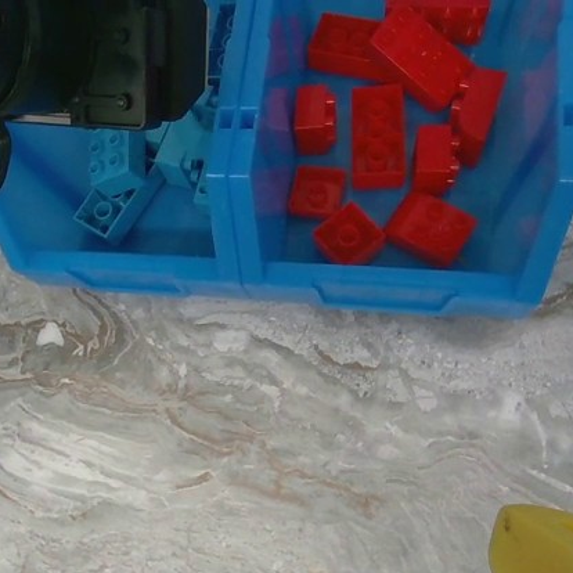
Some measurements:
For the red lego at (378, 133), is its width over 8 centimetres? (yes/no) No
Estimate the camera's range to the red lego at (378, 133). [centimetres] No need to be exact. 35 centimetres
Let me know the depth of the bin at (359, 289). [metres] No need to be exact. 0.30 metres
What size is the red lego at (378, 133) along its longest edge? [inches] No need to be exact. 3 inches
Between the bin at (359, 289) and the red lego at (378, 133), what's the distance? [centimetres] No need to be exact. 12 centimetres
